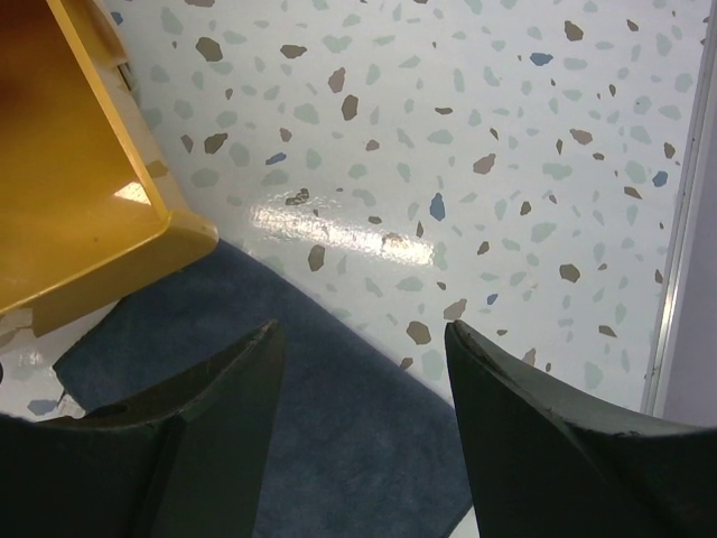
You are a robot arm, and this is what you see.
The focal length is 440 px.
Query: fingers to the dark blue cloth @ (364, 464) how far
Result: 0.215 m
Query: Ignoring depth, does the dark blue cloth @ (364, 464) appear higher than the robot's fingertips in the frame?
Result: no
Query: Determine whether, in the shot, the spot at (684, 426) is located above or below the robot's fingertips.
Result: below
